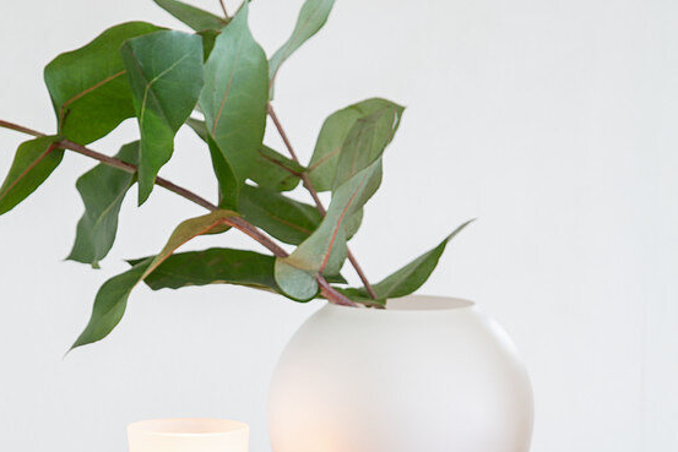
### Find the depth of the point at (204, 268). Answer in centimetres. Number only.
123.0

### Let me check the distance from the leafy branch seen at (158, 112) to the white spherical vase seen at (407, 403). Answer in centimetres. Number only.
24.9

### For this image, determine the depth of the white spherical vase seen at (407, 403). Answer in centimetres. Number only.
119.0

